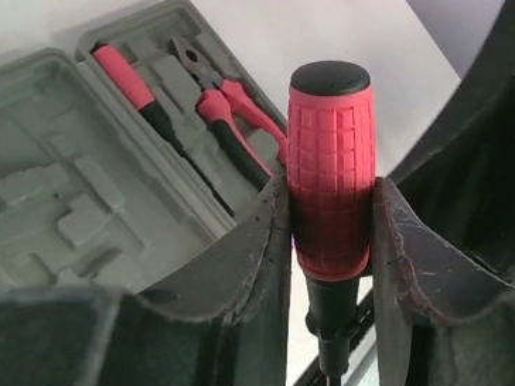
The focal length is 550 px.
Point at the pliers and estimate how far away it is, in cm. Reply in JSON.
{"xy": [225, 99], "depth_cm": 45.6}
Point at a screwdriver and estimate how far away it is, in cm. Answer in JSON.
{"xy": [331, 102], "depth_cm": 12.1}
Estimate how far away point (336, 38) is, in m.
0.642
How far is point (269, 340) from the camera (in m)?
0.091
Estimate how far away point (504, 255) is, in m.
0.201
